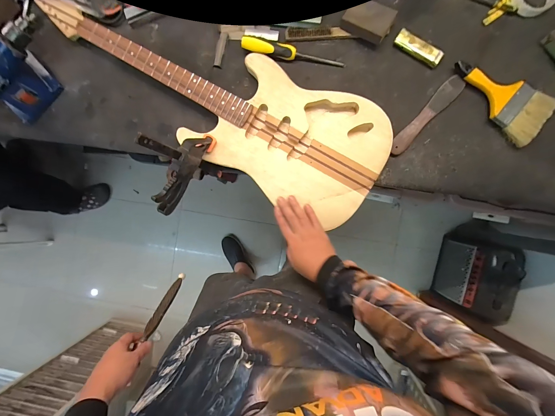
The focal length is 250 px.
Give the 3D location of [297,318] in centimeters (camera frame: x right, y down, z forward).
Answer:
(2.8, 15.1, 34.2)

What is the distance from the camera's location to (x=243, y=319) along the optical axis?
31.9 cm

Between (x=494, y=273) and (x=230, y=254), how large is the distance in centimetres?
118.9

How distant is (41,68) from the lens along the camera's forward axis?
635 mm

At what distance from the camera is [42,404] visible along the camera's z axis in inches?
35.78

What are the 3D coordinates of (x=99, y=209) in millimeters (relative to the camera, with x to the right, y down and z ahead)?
(-1061, 7, 1480)

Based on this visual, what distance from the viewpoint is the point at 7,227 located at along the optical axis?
4.899 feet

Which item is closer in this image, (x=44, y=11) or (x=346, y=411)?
(x=346, y=411)

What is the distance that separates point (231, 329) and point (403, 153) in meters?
0.520

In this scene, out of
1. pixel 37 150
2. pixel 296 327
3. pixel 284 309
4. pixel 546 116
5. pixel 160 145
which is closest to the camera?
pixel 296 327

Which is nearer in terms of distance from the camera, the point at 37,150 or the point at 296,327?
the point at 296,327

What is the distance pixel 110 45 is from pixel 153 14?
13.7 centimetres

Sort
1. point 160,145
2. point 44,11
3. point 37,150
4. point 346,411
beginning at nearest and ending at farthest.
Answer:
point 346,411
point 160,145
point 44,11
point 37,150

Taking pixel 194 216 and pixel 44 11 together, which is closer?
pixel 44 11

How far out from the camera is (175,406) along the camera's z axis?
225mm

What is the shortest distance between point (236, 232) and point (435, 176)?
3.701 feet

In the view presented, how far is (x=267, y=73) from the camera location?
558 millimetres

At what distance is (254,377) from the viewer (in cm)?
23.4

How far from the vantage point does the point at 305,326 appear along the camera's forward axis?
32.0cm

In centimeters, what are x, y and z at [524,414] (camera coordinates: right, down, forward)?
(21.6, 18.1, 21.8)

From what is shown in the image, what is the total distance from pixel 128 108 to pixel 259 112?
339 millimetres

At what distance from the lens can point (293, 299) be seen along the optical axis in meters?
0.398

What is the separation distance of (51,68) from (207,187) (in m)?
0.816
